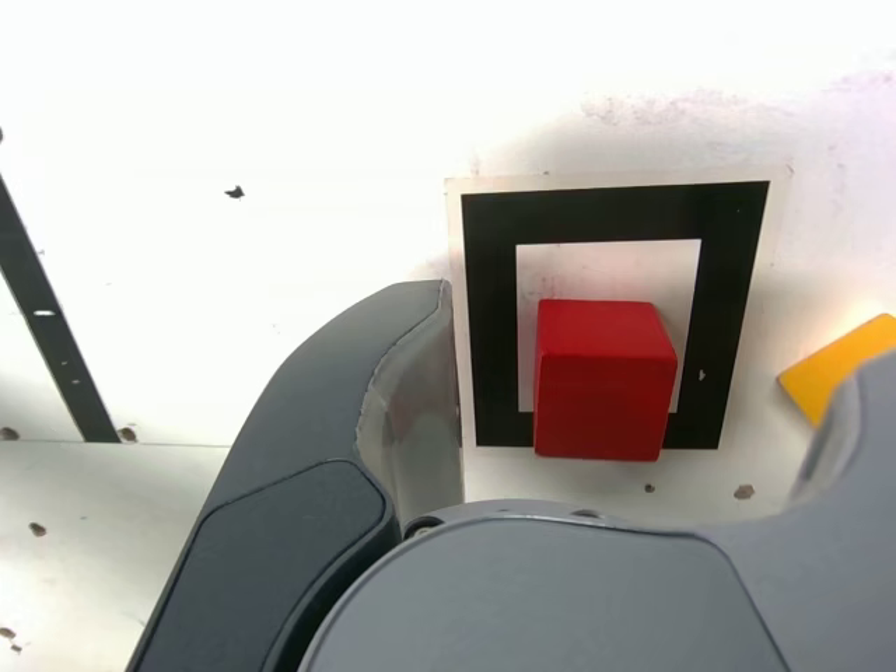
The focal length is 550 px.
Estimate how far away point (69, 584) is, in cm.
31.8
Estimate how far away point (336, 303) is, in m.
0.209
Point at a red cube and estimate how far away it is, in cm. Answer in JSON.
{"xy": [605, 353], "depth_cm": 16.4}
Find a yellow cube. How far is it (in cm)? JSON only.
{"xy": [809, 381], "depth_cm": 19.4}
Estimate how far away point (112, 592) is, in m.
0.317
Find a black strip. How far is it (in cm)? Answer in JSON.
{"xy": [20, 265], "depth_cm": 21.8}
